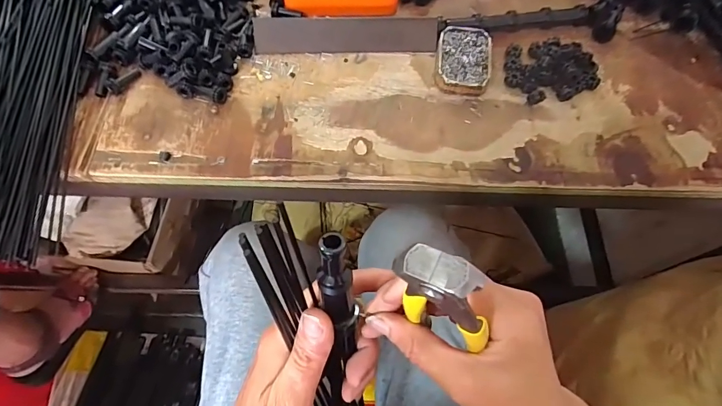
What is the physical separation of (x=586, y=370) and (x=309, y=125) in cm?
53.0

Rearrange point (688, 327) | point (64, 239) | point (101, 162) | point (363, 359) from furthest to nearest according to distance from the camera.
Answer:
point (64, 239)
point (688, 327)
point (101, 162)
point (363, 359)

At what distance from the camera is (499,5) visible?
0.54m

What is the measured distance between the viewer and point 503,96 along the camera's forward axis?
1.538 ft

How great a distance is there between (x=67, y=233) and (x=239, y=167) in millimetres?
652

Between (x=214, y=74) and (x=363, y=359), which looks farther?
(x=214, y=74)

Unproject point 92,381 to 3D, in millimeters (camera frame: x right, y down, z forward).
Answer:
(-635, 421, 951)

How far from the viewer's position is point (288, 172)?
0.42 meters

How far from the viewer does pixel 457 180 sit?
0.42 meters

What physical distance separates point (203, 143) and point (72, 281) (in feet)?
2.18

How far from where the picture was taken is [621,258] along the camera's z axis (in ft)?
2.99

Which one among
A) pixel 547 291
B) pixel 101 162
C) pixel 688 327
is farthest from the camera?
pixel 547 291

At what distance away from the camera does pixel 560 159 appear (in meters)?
0.43

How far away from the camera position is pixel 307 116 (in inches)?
17.65

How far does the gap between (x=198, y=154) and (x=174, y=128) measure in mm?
42

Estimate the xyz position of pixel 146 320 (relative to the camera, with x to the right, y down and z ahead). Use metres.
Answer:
(-0.543, 0.297, 1.018)

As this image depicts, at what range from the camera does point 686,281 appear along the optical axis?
53.2cm

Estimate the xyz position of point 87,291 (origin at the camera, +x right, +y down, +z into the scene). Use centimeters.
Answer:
(-58.7, 19.0, 86.3)

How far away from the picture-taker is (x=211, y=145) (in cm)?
42.8

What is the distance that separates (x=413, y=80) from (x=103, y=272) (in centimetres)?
84.1

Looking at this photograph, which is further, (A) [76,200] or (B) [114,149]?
(A) [76,200]

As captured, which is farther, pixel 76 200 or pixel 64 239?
pixel 64 239

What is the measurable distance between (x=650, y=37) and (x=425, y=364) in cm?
52.6
